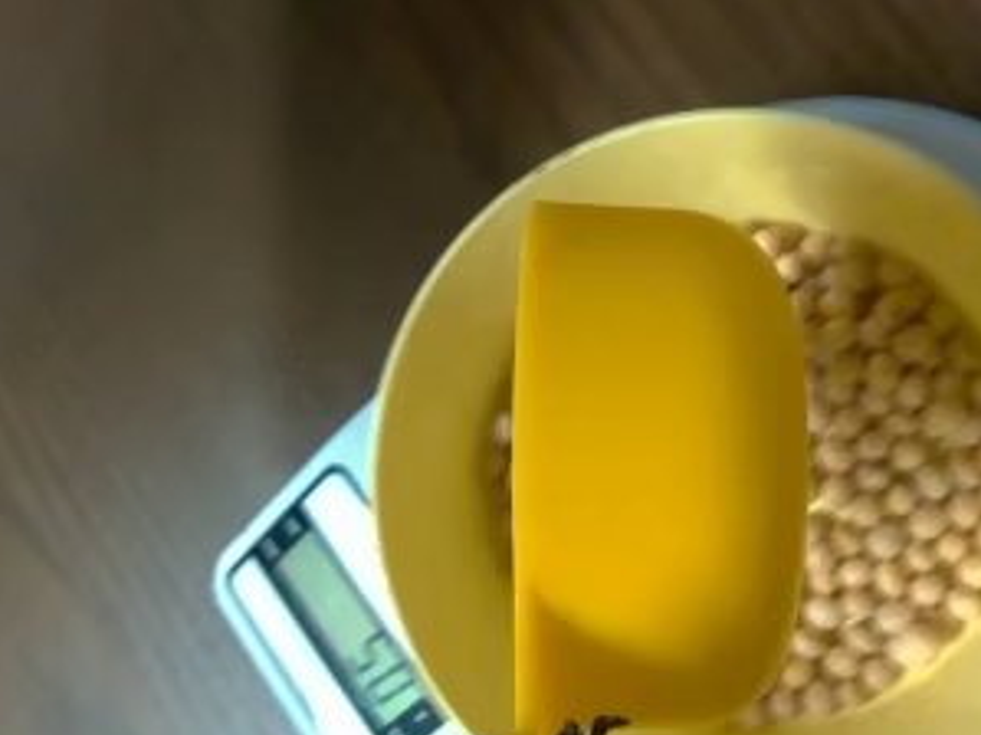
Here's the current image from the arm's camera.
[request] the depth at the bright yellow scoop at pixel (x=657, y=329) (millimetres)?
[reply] ~112 mm
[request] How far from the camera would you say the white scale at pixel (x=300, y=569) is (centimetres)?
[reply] ~27.8 cm
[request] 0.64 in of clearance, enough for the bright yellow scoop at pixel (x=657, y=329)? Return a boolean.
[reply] false
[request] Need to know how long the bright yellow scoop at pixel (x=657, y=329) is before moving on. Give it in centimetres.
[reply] ~5.6 cm
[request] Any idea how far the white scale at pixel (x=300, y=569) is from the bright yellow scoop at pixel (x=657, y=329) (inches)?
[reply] ~7.2 in
